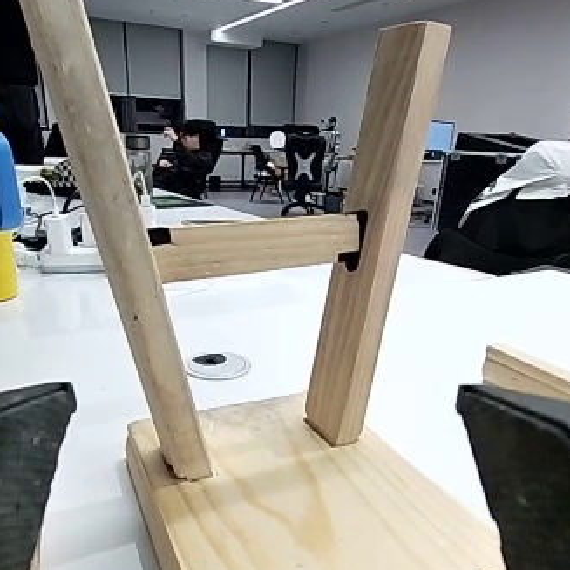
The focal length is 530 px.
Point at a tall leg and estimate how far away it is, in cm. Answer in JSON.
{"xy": [412, 51], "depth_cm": 23.4}
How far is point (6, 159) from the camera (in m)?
0.557
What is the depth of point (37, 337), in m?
0.522
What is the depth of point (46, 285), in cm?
70.9
